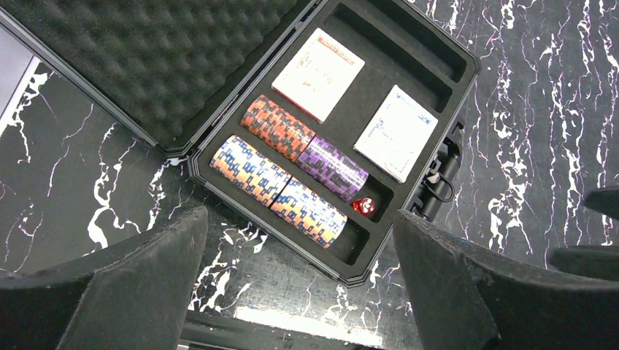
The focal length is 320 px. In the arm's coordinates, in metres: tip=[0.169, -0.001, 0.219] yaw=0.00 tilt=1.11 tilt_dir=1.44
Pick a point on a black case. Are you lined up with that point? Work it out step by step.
Black case: at (411, 54)
Spot straight below the gripper: (259, 231)
Offset right in the picture ≈ 0.172 m
Offset up in the picture ≈ 0.210 m
Picture right, in the arm's axes = (cos(yaw), sin(yaw)) = (cos(0.00), sin(0.00)) = (1.000, 0.000)
Picture up, in the arm's axes = (-sin(yaw), cos(yaw)) = (0.000, 1.000)
Move = offset right * picture right + offset up * picture up = 0.172 * (1.000, 0.000) + 0.210 * (0.000, 1.000) = (0.172, 0.210) m
New position = tip + move = (0.169, -0.001) + (0.172, 0.210) = (0.341, 0.209) m
Length of the move = sqrt(0.172^2 + 0.210^2) = 0.271 m
Lined up (within 0.02 m)? 0.271 >= 0.02, so no
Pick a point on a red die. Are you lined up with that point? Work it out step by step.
Red die: at (364, 204)
Spot straight below the gripper: (259, 231)
Offset right in the picture ≈ 0.108 m
Offset up in the picture ≈ 0.029 m
Picture right, in the arm's axes = (cos(yaw), sin(yaw)) = (cos(0.00), sin(0.00)) = (1.000, 0.000)
Picture up, in the arm's axes = (-sin(yaw), cos(yaw)) = (0.000, 1.000)
Move = offset right * picture right + offset up * picture up = 0.108 * (1.000, 0.000) + 0.029 * (0.000, 1.000) = (0.108, 0.029) m
New position = tip + move = (0.169, -0.001) + (0.108, 0.029) = (0.277, 0.028) m
Length of the move = sqrt(0.108^2 + 0.029^2) = 0.112 m
Lined up (within 0.02 m)? 0.112 >= 0.02, so no
